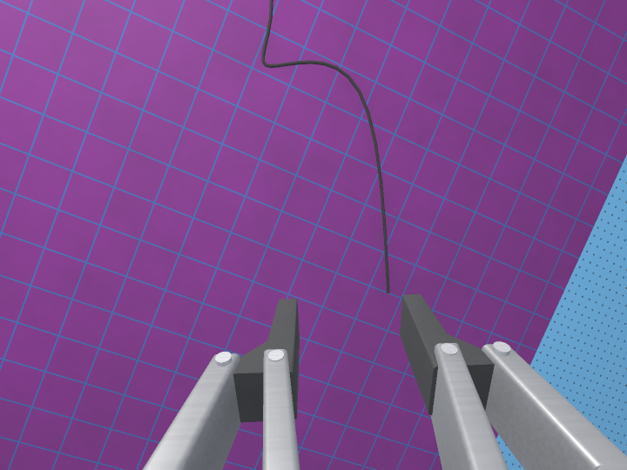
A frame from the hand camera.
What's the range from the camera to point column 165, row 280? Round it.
Approximately 38 cm.
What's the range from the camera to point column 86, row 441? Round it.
Approximately 39 cm.
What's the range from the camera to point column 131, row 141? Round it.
Approximately 36 cm.
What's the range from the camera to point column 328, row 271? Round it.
Approximately 41 cm.
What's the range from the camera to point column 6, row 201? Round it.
Approximately 36 cm.
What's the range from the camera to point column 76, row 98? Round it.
Approximately 35 cm.
